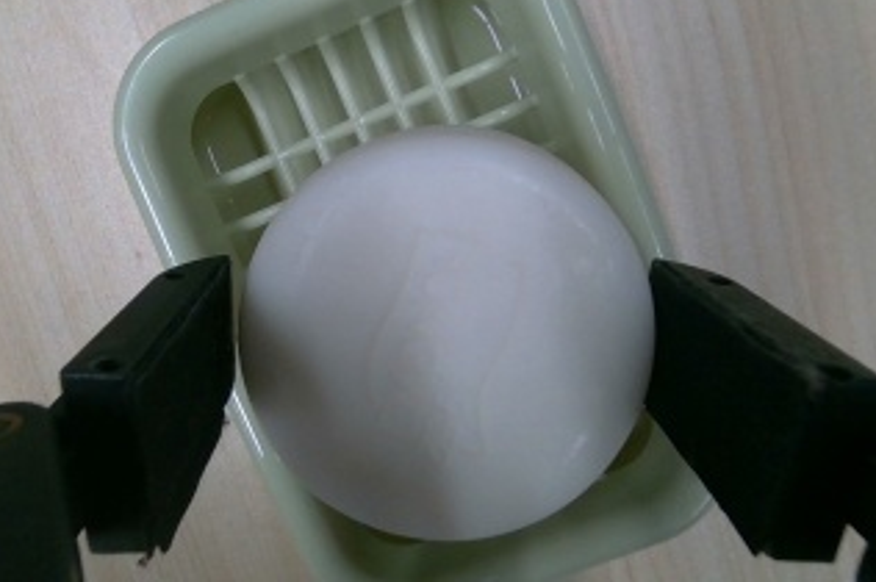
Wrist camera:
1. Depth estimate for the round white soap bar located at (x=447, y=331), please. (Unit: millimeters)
74 mm
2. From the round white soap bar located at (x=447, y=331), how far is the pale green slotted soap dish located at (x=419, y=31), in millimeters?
71 mm
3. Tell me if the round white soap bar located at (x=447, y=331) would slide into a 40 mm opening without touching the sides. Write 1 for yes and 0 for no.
0
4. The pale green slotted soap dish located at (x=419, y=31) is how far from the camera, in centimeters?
12.0 cm
